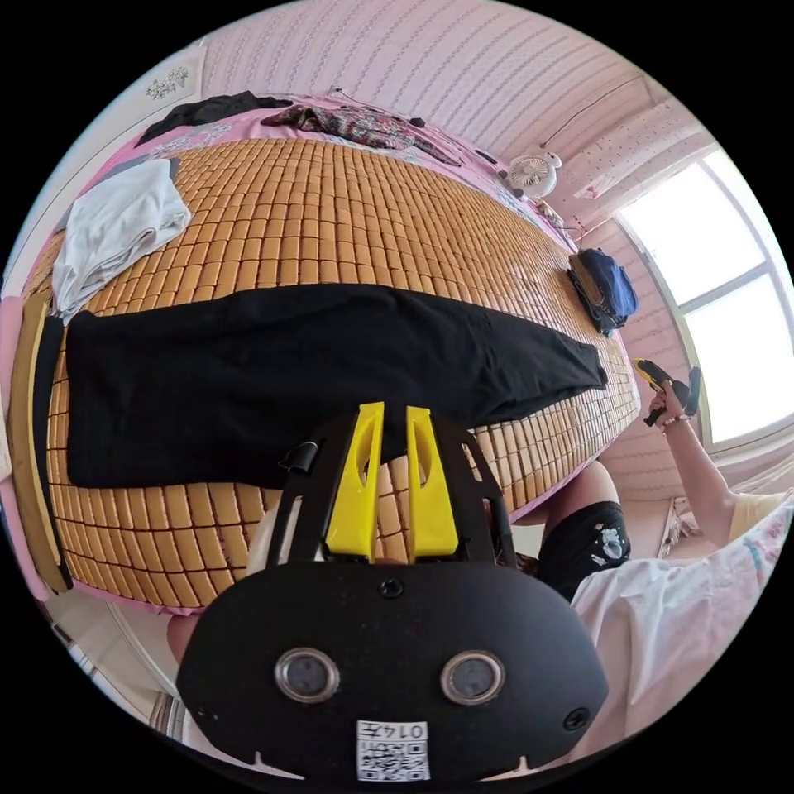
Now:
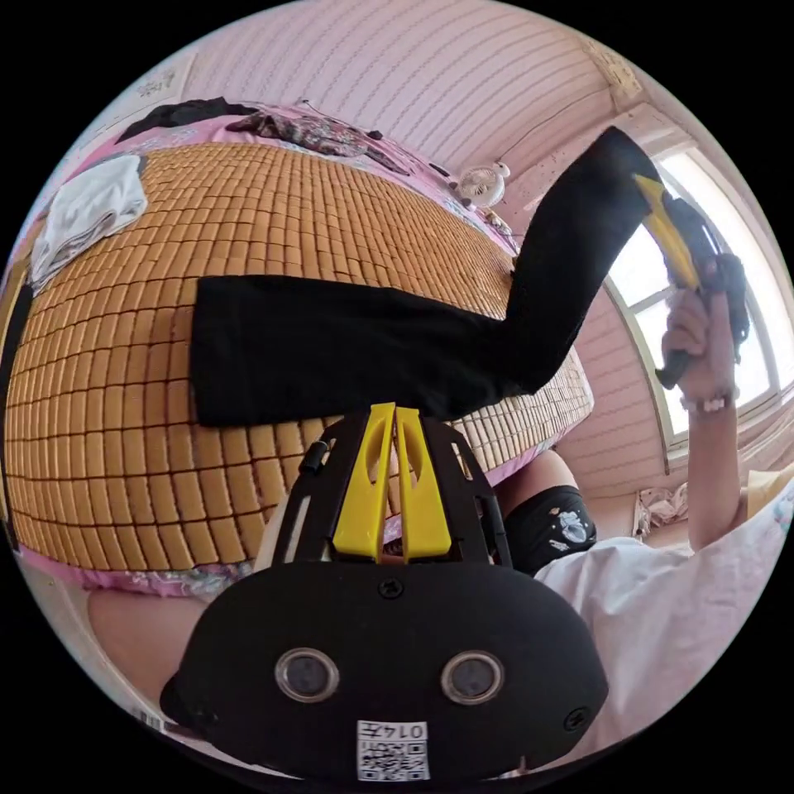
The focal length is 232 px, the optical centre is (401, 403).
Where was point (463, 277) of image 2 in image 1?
[526, 283]
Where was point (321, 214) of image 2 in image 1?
[386, 222]
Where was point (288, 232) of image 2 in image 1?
[357, 247]
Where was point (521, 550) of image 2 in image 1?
[563, 565]
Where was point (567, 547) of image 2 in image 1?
[605, 563]
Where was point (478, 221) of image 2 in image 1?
[531, 213]
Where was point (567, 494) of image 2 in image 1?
[611, 509]
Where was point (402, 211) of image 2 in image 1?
[462, 210]
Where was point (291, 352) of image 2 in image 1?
[382, 391]
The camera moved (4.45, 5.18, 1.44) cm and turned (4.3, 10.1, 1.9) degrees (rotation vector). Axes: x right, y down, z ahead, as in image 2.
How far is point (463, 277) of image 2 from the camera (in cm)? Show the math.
Same point in image 1: (526, 283)
Lens distortion: too large to triangulate
Estimated depth ≈ 47.5 cm
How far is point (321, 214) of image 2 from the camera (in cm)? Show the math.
Same point in image 1: (386, 222)
Lens distortion: too large to triangulate
Estimated depth ≈ 29.0 cm
